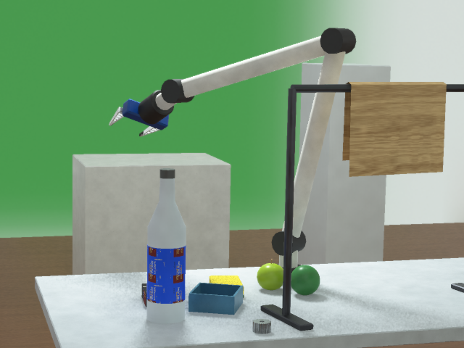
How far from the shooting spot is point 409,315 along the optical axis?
6.705ft

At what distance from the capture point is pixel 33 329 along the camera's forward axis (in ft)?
14.34

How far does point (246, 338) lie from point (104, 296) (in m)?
0.42

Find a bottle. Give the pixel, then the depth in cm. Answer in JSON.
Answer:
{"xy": [166, 257], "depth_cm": 192.7}

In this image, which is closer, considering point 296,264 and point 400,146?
point 400,146

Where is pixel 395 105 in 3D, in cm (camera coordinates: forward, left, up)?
(202.9, -33.5, 14.0)

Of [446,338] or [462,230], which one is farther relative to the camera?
[462,230]

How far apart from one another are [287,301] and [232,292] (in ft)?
0.57

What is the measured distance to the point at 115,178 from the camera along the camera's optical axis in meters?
4.67

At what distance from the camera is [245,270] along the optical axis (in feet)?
7.94

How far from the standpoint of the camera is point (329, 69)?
2.18m

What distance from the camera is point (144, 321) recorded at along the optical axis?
1957 mm

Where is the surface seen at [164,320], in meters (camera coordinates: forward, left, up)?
(1.944, 0.133, -0.288)

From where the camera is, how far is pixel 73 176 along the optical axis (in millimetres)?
5067

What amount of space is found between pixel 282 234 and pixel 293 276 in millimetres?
141

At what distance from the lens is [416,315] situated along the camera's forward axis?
204.5cm

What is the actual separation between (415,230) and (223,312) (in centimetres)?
508.2

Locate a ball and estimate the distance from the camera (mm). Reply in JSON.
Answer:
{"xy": [305, 280], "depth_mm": 2153}
